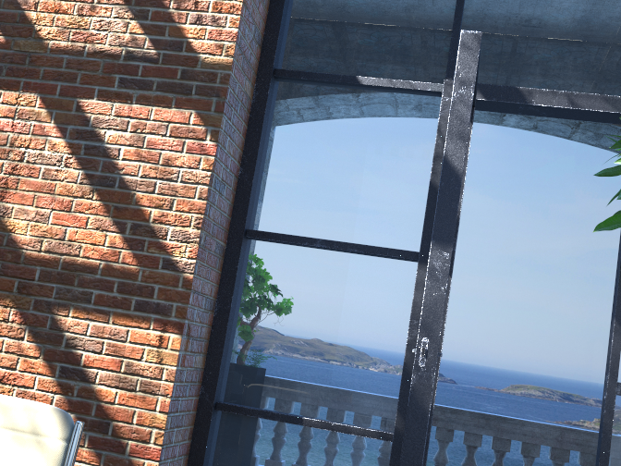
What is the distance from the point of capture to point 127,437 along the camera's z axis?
135 inches

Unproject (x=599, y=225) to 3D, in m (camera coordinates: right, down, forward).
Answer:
(1.23, -0.03, 3.50)

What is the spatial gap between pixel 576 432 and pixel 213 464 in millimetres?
3916

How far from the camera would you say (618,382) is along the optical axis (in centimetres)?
357

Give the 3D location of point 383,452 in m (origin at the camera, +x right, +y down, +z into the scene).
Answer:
(0.33, 1.00, 3.71)

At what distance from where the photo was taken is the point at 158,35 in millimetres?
3743

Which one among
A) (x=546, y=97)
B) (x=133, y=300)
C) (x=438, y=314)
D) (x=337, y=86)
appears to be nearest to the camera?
(x=438, y=314)

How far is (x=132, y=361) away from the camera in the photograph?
3486 mm

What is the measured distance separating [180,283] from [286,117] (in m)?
1.06

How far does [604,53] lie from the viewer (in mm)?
3869

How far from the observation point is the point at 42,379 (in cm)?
354

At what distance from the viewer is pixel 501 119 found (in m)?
7.58

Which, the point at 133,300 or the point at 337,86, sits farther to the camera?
the point at 337,86

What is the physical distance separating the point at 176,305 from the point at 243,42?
49.1 inches

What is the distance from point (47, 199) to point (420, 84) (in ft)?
5.98

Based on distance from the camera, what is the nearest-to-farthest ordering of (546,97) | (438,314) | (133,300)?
(438,314)
(133,300)
(546,97)

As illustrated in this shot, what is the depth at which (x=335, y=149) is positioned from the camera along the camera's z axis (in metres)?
4.00

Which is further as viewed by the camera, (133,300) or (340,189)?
(340,189)

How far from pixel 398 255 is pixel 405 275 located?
98mm

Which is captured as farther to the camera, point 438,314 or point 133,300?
point 133,300

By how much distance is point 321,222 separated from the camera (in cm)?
395

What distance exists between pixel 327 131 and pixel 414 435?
1684mm

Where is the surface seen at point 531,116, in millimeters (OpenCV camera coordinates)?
(1971, -1032, 7317)
